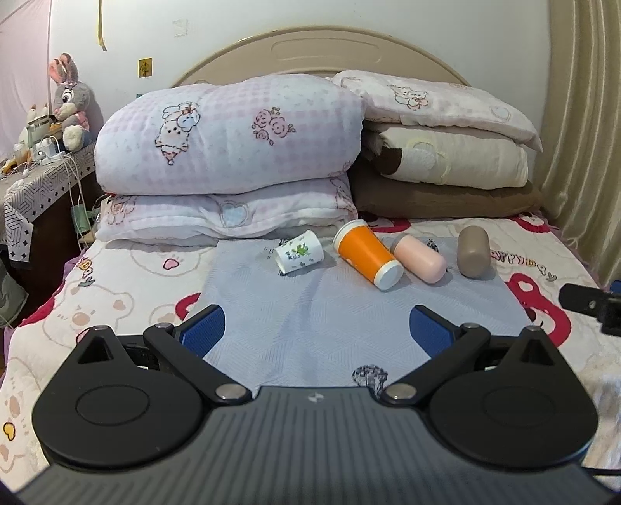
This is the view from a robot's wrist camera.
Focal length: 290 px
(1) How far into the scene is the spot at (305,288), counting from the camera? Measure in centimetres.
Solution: 52.2 cm
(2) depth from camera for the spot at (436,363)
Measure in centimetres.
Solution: 7.1 cm
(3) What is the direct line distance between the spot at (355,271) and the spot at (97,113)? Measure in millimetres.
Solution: 1406 mm
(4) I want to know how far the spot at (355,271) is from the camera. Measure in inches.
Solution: 22.2 in
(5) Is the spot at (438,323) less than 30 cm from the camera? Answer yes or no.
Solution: yes
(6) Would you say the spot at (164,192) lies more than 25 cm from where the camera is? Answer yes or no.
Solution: yes
